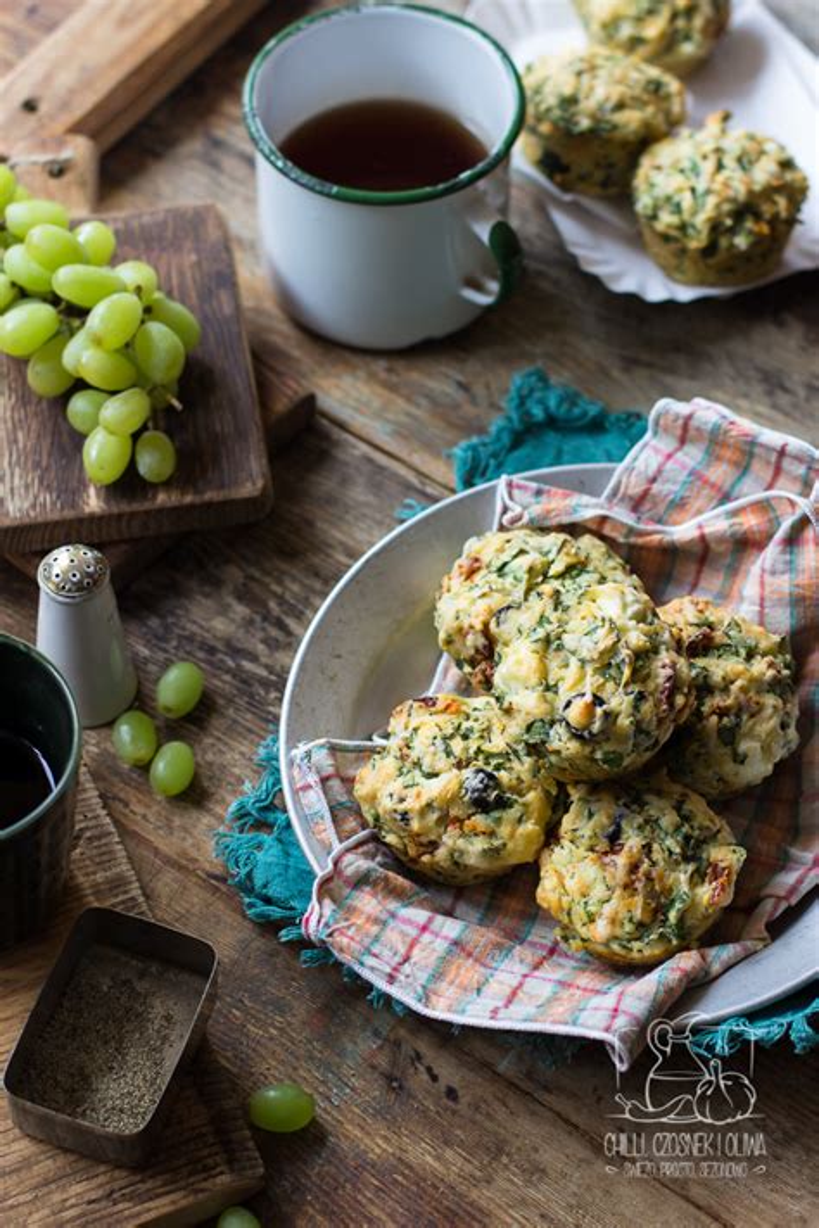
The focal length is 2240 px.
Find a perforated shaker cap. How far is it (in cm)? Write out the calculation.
Location: (73, 572)
Edge pixels: (37, 577), (109, 567)
Apparent size = √((109 - 37)² + (577 - 567)²) = 73 px
Actual size ≈ 2.7 cm
Depth = focal length · actual size / apparent size = 2240 · 2.7 / 73 = 82.8 cm
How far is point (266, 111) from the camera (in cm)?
94.8
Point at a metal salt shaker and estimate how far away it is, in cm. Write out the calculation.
Location: (85, 632)
Edge pixels: (63, 546), (107, 722)
Apparent size = √((107 - 63)² + (722 - 546)²) = 181 px
Actual size ≈ 6.9 cm
Depth = focal length · actual size / apparent size = 2240 · 6.9 / 181 = 85.4 cm
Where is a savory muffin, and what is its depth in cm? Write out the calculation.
Location: (638, 869)
Edge pixels: (538, 902), (731, 838)
Apparent size = √((731 - 538)² + (902 - 838)²) = 203 px
Actual size ≈ 7.1 cm
Depth = focal length · actual size / apparent size = 2240 · 7.1 / 203 = 78.3 cm
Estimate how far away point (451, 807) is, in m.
0.785
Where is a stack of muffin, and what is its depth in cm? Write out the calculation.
Location: (583, 743)
Edge pixels: (448, 574), (717, 916)
Apparent size = √((717 - 448)² + (916 - 574)²) = 435 px
Actual size ≈ 15.3 cm
Depth = focal length · actual size / apparent size = 2240 · 15.3 / 435 = 78.8 cm
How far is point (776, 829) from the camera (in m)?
0.825
